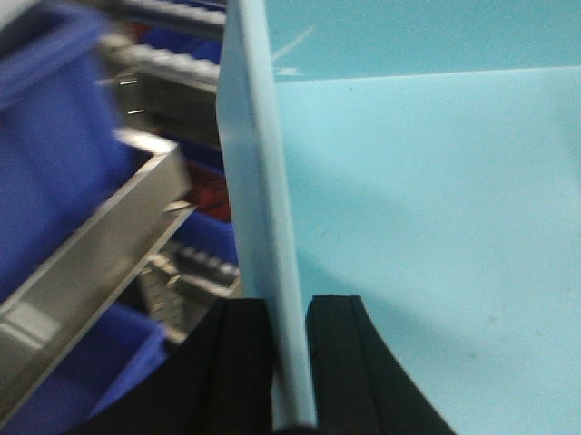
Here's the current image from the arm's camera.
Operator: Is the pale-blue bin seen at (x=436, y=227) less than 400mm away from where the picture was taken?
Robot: yes
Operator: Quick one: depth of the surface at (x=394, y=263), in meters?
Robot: Its depth is about 0.200m.
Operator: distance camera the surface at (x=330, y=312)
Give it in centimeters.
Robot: 9.7cm.
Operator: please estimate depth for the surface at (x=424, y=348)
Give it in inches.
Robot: Maybe 7.5in.
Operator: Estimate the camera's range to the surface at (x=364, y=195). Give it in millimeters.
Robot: It's roughly 208mm from the lens.
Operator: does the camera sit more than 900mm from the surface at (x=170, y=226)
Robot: no
